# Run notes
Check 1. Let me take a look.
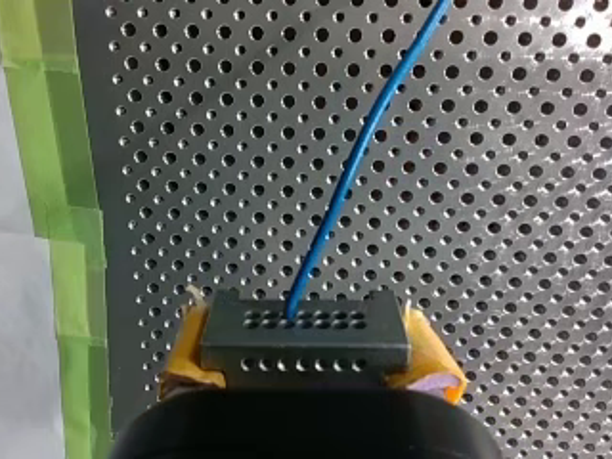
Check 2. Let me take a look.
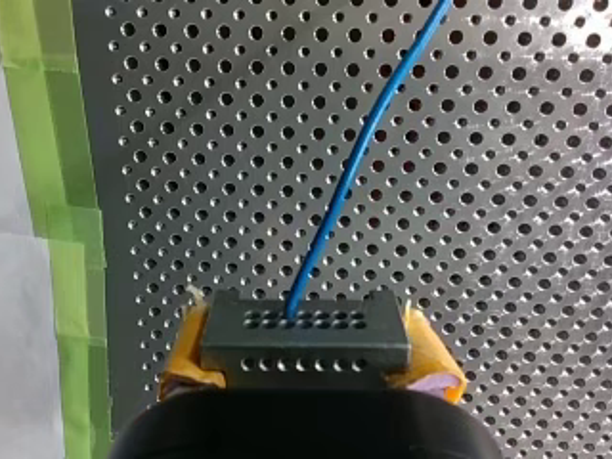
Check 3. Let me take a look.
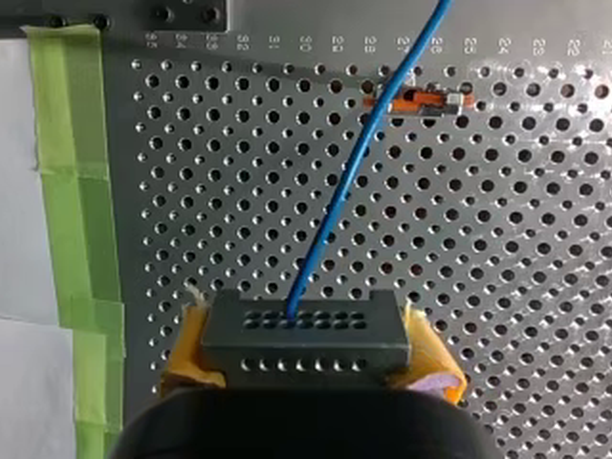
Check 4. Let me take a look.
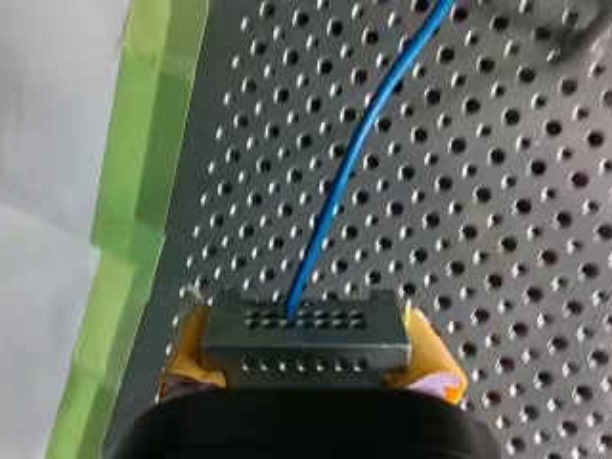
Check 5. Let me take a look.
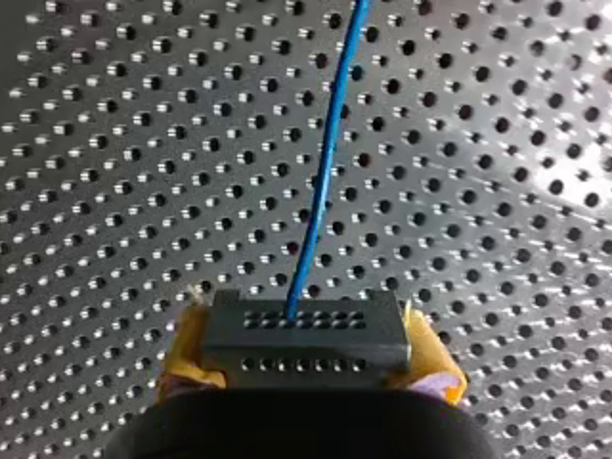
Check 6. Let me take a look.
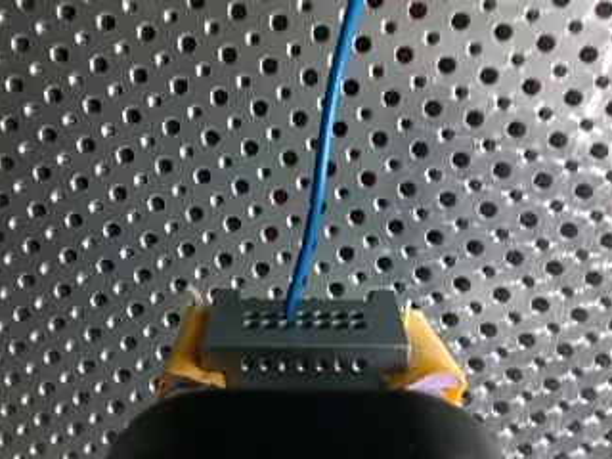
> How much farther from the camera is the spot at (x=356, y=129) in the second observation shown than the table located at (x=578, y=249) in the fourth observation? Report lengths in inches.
3.2 inches
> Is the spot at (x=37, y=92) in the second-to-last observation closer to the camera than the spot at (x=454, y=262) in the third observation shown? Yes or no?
Yes
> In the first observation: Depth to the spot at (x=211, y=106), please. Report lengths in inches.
14.8 inches
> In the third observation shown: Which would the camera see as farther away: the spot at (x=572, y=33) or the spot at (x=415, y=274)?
The spot at (x=415, y=274)
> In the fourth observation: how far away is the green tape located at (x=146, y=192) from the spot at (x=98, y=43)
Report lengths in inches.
3.7 inches
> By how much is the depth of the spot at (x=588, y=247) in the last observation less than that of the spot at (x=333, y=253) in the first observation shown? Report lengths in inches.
4.8 inches
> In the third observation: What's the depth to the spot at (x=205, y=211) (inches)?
15.8 inches
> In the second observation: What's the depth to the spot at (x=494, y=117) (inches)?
14.4 inches
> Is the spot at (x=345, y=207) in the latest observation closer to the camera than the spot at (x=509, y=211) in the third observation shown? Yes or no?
Yes
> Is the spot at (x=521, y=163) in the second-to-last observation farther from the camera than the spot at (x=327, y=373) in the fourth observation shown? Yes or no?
Yes
